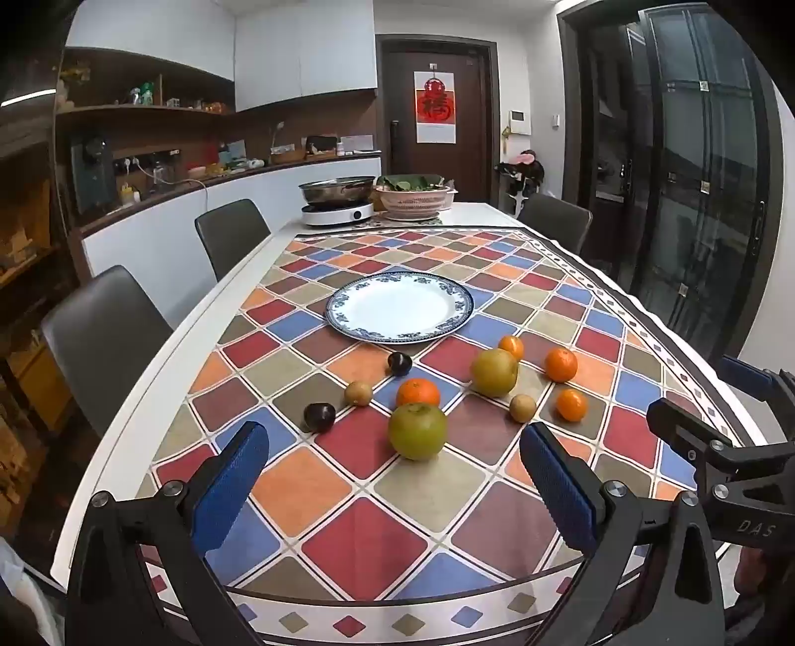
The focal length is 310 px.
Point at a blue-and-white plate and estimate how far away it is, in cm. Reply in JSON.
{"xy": [393, 308], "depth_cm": 45.5}
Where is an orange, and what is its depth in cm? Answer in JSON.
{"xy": [415, 391], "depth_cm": 27.0}
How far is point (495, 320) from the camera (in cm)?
42.3
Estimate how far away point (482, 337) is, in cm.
38.8
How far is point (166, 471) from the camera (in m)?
0.218
